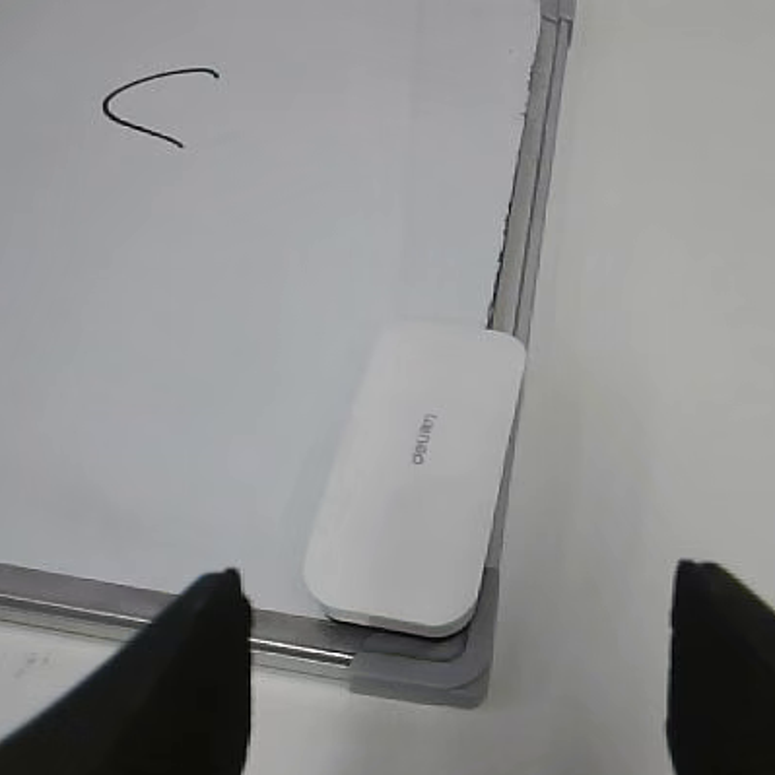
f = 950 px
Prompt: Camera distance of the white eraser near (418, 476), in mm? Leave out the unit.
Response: 343

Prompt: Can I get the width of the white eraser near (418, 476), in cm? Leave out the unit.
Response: 6

